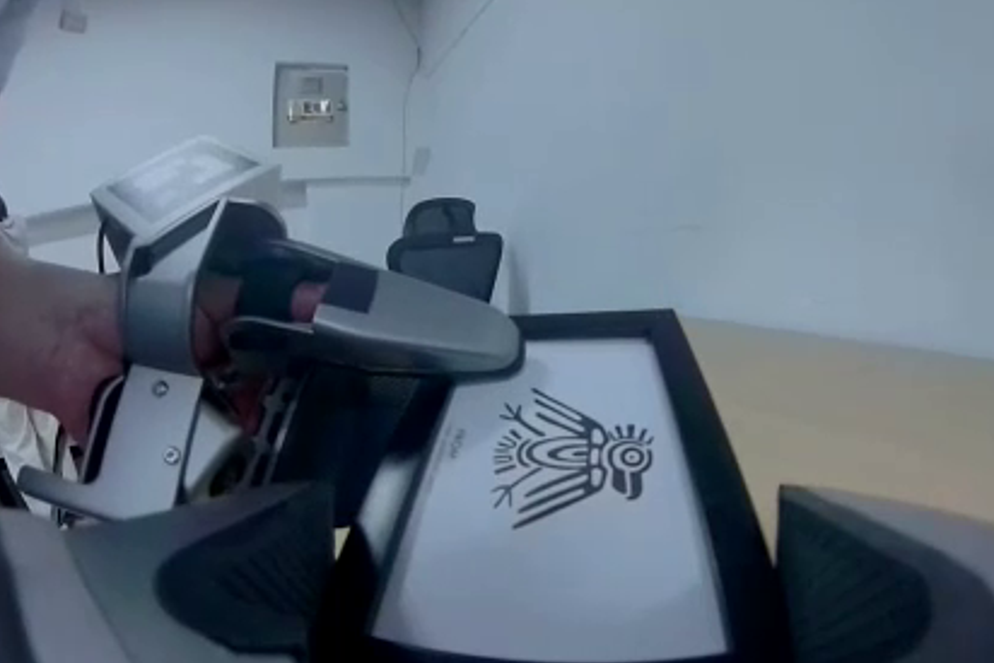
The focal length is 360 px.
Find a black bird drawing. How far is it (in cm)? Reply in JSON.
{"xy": [556, 456], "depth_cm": 10.4}
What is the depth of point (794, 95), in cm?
56.4
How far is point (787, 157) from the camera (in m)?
0.61
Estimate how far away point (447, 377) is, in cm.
11.4
